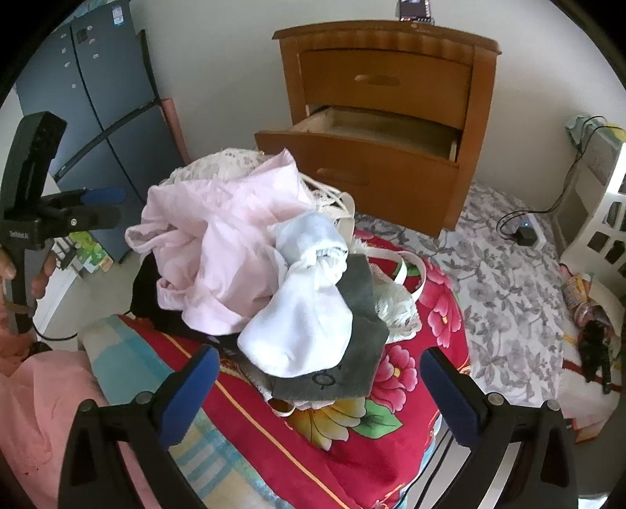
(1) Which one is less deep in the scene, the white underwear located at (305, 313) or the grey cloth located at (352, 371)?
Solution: the white underwear
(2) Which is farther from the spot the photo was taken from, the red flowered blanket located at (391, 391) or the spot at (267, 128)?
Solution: the spot at (267, 128)
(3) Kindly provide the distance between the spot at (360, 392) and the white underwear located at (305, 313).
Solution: 3.4 inches
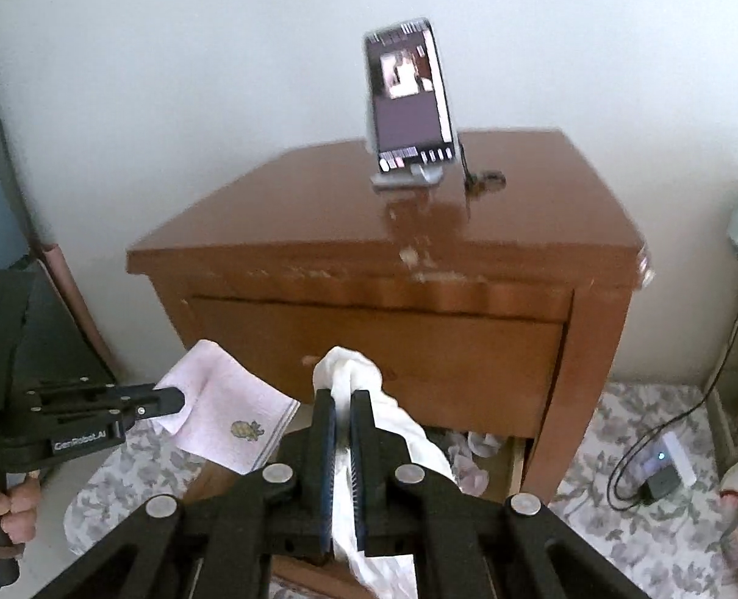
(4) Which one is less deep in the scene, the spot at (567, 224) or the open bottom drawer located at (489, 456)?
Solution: the spot at (567, 224)
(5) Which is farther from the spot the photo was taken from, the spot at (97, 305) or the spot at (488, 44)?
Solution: the spot at (97, 305)
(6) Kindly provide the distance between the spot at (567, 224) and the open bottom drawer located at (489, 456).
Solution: 12.2 inches
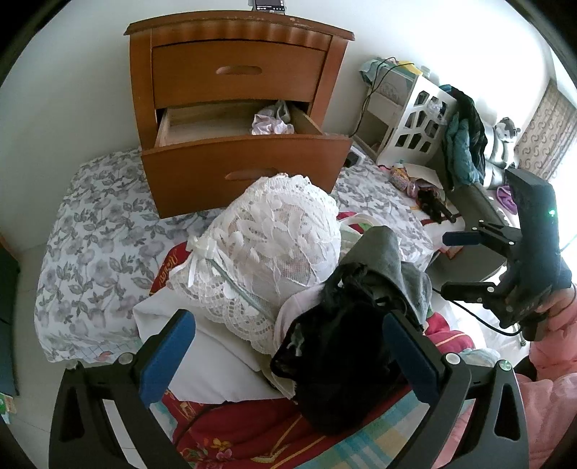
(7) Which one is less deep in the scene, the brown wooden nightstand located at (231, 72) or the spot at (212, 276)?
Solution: the spot at (212, 276)
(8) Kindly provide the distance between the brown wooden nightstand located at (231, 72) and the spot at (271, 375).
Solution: 20.7 inches
